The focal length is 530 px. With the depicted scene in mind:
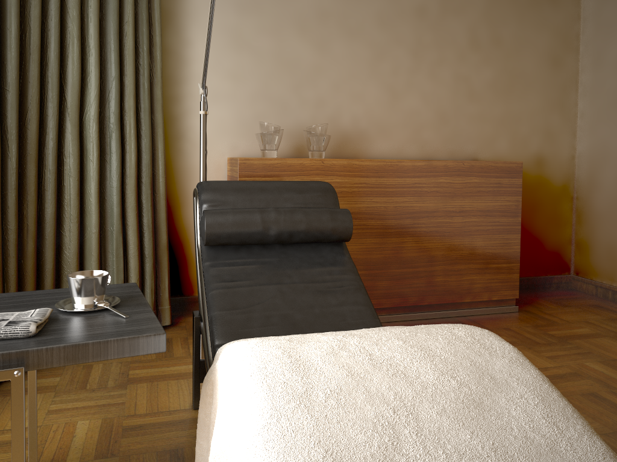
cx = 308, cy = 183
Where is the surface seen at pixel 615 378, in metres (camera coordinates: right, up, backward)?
(1.27, -0.81, -2.20)

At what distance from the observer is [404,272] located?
116 inches

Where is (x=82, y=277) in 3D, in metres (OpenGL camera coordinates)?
(-0.57, -0.24, -1.35)

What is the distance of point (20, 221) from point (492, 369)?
1934mm

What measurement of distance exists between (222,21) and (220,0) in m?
0.12

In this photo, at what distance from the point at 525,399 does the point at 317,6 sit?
105 inches

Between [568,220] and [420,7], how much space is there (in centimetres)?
182

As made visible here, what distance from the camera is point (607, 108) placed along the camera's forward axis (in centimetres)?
351

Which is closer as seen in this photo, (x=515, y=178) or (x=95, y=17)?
(x=95, y=17)

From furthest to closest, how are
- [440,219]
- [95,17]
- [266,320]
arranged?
[440,219]
[95,17]
[266,320]

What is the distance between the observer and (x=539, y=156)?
3.68 metres

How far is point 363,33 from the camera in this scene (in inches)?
129

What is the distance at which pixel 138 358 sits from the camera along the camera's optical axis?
7.73 ft

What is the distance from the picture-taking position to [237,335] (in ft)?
5.34

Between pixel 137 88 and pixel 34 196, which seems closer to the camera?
pixel 34 196

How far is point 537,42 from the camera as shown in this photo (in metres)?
3.63

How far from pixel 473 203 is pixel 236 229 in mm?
1660

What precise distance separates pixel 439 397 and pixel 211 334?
87cm

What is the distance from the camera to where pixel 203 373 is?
6.22 feet

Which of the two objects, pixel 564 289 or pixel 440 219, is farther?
pixel 564 289

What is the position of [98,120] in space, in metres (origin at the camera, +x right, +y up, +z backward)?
(-0.95, 0.28, -2.42)

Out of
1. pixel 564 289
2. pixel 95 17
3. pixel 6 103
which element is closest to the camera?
pixel 6 103

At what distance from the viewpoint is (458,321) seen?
2.96 meters
